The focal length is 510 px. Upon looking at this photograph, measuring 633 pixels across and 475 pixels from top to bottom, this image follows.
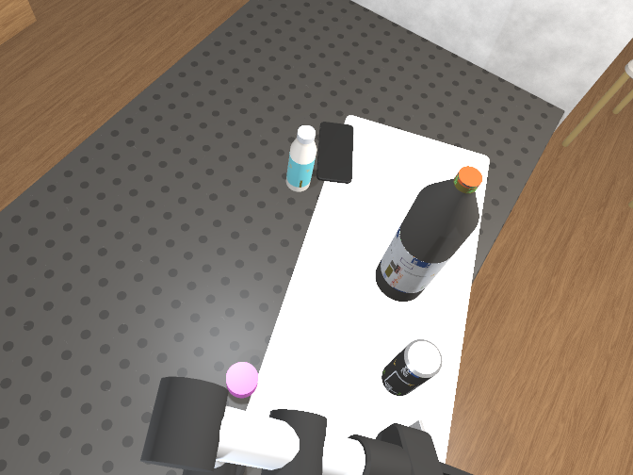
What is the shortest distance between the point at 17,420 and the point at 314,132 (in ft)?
2.04

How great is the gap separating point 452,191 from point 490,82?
0.63m

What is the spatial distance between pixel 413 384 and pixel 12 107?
6.773 feet

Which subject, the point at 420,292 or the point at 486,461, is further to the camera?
the point at 486,461

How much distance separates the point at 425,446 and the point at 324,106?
71.4 cm

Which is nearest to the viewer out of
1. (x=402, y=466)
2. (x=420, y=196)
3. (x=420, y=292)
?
(x=402, y=466)

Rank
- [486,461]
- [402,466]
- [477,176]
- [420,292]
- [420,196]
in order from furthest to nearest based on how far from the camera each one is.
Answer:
1. [486,461]
2. [420,292]
3. [420,196]
4. [477,176]
5. [402,466]

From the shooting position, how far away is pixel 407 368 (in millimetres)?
690

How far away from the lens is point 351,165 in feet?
3.23

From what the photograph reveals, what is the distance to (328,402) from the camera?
30.60 inches

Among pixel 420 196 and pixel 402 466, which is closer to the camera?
pixel 402 466

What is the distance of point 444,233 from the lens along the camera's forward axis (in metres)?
0.67

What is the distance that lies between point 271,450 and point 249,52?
2.958 ft

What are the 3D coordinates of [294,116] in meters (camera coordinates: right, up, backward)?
(-0.045, 0.248, -1.037)

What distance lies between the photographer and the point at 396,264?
788mm

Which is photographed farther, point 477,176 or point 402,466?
point 477,176

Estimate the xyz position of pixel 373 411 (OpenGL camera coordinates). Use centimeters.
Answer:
(8.7, -26.6, -78.1)

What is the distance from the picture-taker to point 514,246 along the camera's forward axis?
2.05 m

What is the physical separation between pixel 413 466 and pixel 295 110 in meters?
0.73

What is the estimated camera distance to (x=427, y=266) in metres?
0.75

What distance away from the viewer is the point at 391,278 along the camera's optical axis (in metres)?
0.82

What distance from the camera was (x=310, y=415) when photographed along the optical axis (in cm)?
47.2

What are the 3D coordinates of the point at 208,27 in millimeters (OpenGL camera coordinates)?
(-517, 1006, -2409)
